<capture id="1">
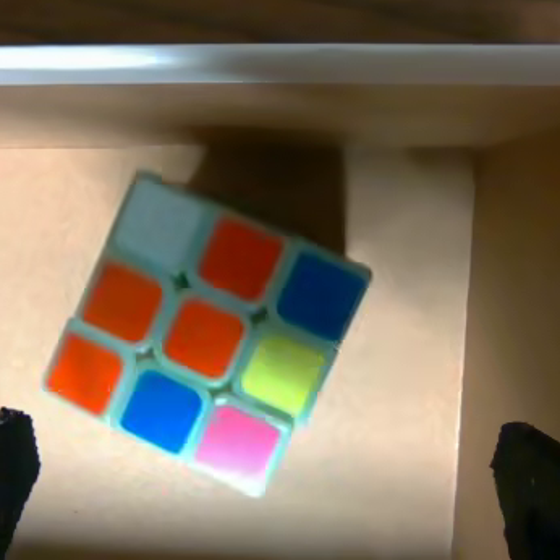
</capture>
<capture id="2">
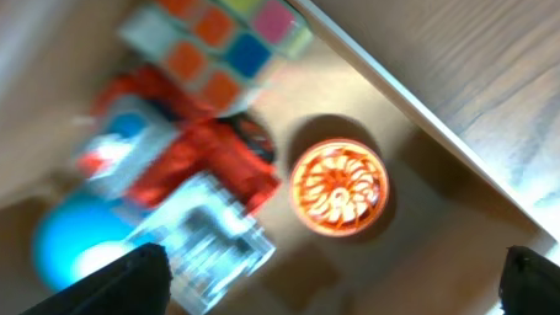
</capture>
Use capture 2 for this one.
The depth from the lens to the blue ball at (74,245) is 18.1 cm.
